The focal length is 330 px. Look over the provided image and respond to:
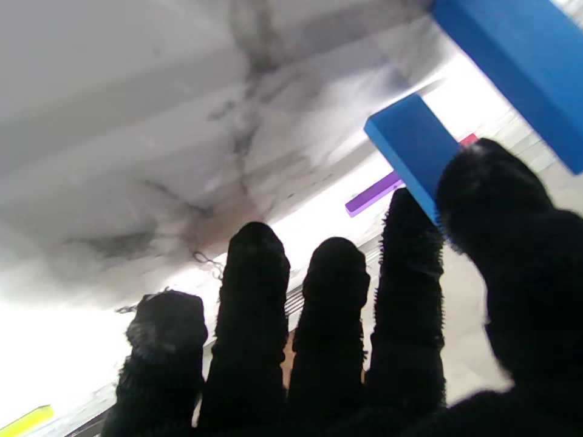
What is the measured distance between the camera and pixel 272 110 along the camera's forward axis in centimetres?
6.8

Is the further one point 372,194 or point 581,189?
point 581,189

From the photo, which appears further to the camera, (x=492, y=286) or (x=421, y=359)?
(x=421, y=359)

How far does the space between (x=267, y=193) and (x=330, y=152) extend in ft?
0.08

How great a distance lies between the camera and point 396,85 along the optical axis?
9.1cm

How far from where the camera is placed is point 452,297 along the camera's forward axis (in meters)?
0.68

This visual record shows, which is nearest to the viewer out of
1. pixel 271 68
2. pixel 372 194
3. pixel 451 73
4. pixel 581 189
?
pixel 271 68

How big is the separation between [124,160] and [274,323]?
0.213ft

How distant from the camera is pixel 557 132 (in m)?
0.06

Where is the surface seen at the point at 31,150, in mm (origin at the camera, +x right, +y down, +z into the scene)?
(-33, -9, 44)

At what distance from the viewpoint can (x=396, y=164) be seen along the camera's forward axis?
9.9cm

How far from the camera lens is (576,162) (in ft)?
0.18

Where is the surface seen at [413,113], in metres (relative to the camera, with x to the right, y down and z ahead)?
(0.037, -0.032, 0.099)

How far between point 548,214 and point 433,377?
0.235ft

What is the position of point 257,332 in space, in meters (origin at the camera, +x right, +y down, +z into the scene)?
(-0.010, 0.033, 0.097)

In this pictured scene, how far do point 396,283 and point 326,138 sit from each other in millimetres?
59

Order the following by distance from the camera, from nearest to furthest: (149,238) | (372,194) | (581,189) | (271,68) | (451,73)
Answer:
(271,68), (149,238), (451,73), (372,194), (581,189)

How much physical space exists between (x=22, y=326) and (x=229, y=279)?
53 millimetres

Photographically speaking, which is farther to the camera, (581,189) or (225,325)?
(581,189)

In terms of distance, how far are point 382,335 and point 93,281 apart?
0.298 ft

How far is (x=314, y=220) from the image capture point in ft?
0.61

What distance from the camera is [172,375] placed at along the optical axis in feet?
0.34

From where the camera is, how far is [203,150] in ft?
0.22
